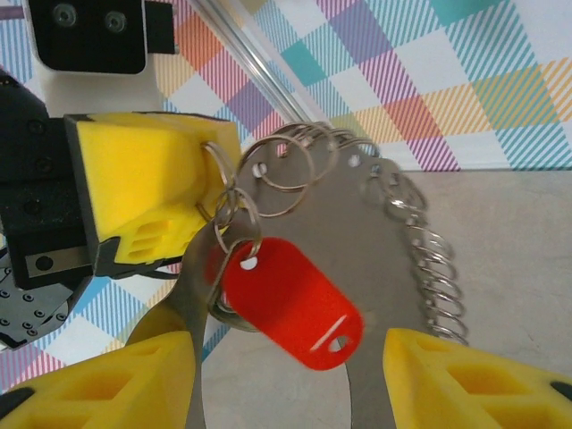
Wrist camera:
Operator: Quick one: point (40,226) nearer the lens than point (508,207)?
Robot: Yes.
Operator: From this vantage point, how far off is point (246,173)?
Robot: 4.1 inches.
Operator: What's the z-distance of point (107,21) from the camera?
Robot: 5.6 inches.
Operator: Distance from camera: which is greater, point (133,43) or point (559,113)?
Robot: Point (559,113).
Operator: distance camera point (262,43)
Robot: 29.3 inches.
